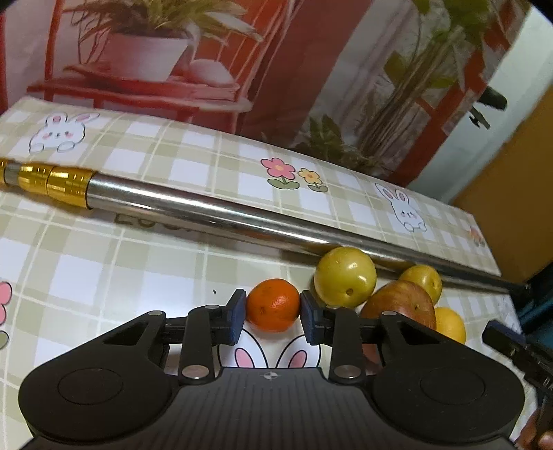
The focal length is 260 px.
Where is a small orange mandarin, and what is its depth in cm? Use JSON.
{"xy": [272, 305], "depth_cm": 14.2}
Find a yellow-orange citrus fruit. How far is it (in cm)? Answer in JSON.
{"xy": [449, 323], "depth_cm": 16.7}
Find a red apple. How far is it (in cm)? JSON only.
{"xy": [401, 303], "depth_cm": 15.7}
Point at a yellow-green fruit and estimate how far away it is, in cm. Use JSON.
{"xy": [345, 277], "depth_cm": 17.5}
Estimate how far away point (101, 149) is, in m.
0.207
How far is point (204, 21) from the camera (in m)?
0.295
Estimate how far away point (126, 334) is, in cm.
7.9
